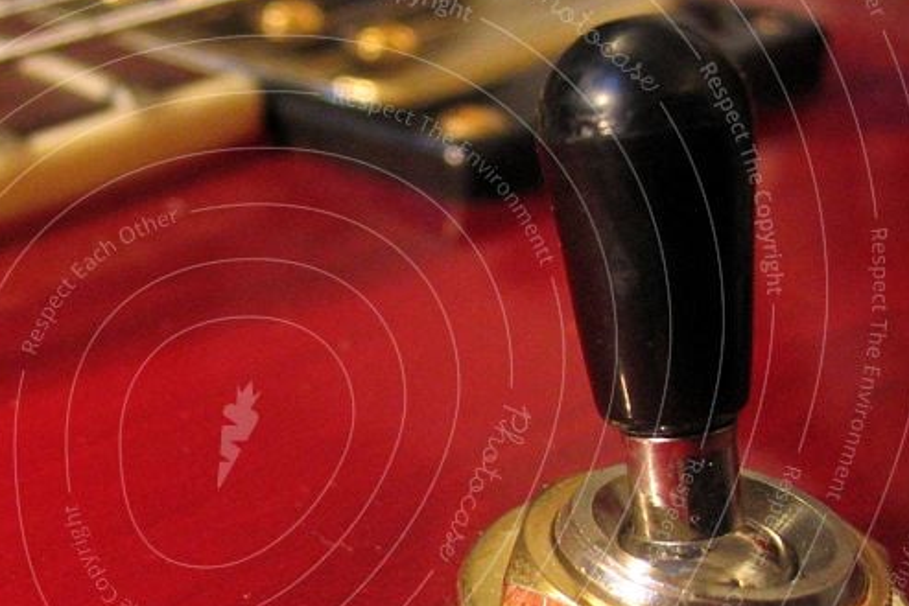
[request] how far is it the point at (436, 319) to the black toggle switch at pixel (653, 223)
A rough figure will do.
[reply] 37 millimeters
[request] how far is it the point at (434, 166) to the point at (10, 465)
A rough figure will do.
[reply] 37 millimeters
[request] distance from camera to the black toggle switch at pixel (653, 223)? A rough figure will do.
[reply] 94 millimeters
[request] Camera distance of the point at (528, 461)? A rough figure will do.
[reply] 118 millimeters
[request] If I'm looking through this camera, how far away is the point at (436, 319)? A rough figure will do.
[reply] 130 millimeters
[request] How far from the camera would you say the point at (434, 166) is? A rough figure will do.
[reply] 140 millimeters
[request] What depth would a depth sensor at the camera report for the point at (10, 465)? A rough figure will do.
[reply] 117 millimeters
